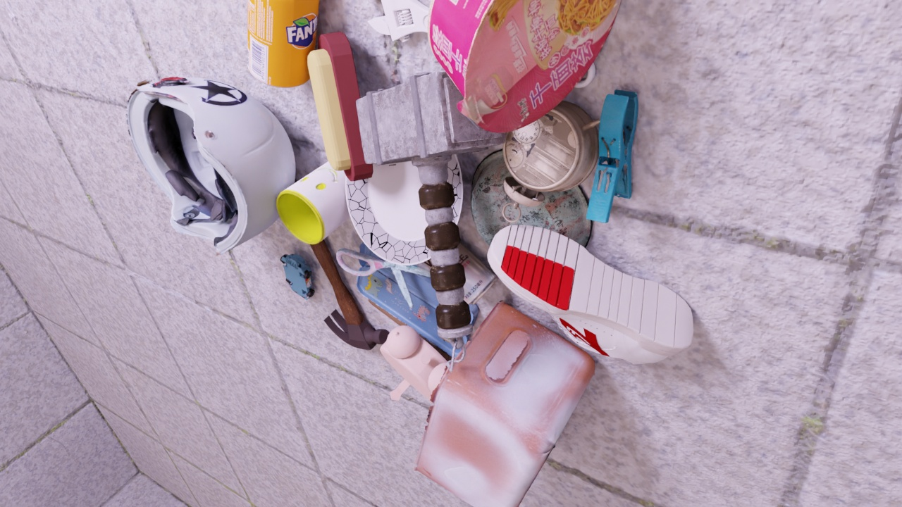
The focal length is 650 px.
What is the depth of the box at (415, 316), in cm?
97.8
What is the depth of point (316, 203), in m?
0.843
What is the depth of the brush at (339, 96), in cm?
77.0
